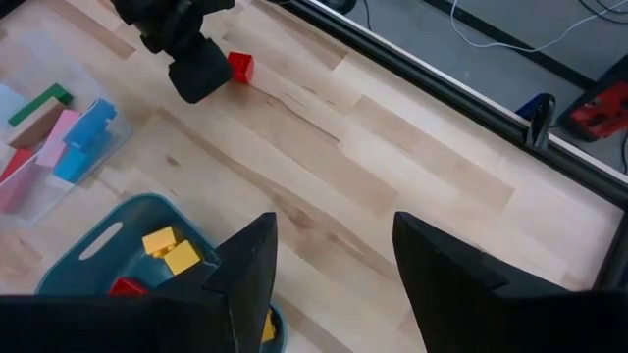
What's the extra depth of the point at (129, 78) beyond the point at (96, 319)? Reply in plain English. Roughly 15.9 inches.
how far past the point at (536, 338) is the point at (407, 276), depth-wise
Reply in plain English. Roughly 1.8 inches farther from the camera.
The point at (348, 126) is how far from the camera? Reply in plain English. Somewhere near 16.4 inches.
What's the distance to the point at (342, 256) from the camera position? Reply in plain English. Estimated at 14.3 inches.
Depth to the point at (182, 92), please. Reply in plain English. About 13.1 inches.
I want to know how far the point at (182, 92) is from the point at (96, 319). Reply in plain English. They're about 13.2 inches apart.
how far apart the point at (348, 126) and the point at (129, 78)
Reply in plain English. Estimated: 12.2 inches.
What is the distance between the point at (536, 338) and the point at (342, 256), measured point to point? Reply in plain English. They're about 12.7 inches apart.
